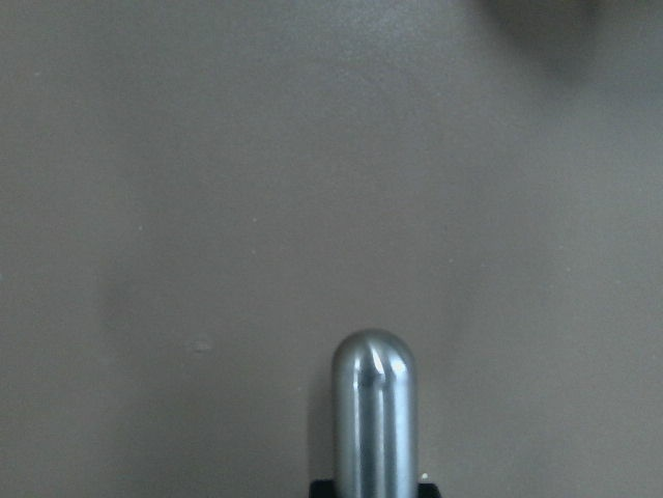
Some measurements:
Q: distance between the spot at pixel 19,50 and the spot at pixel 547,208 (metres)? -> Straight line: 0.195 m.
Q: distance between the spot at pixel 51,142 and the spot at pixel 339,323 (metres)? -> Straight line: 0.120 m.
Q: distance between the spot at pixel 244,68 and the spot at pixel 569,28 (metres)? -> Straight line: 0.118 m.
At what distance from the camera does the spot at pixel 339,323 appear (metres)? -> The camera is 0.175 m from the spot at pixel 339,323.
What distance is the spot at pixel 51,142 from the camera at (metres)? -> It's about 0.167 m away.
Depth estimate for the spot at pixel 488,51, please. Use metres. -> 0.172 m or so.
So how far away from us is the spot at pixel 19,50 in this picture (metres)? -> It's 0.165 m away.
Estimate how far from the lens the spot at pixel 244,68 is. Use metres. -> Looks like 0.168 m.
